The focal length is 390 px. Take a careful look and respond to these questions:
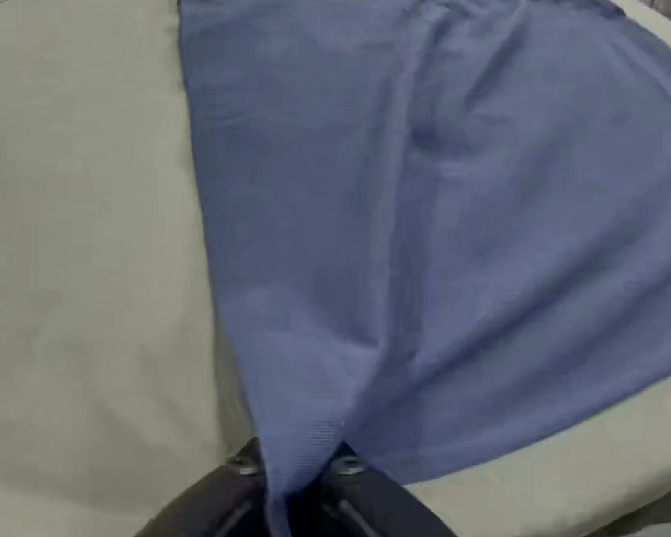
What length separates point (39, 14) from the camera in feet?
0.946

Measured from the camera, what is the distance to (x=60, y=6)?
298mm

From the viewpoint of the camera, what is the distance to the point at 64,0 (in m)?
0.312

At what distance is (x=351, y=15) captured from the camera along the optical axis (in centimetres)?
28.0

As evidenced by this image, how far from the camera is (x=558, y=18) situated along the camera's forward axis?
0.354m

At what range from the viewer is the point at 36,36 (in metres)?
0.249

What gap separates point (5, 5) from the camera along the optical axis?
13.13 inches

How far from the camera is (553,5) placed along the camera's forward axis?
0.380 metres

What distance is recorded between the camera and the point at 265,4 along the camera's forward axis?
276 mm
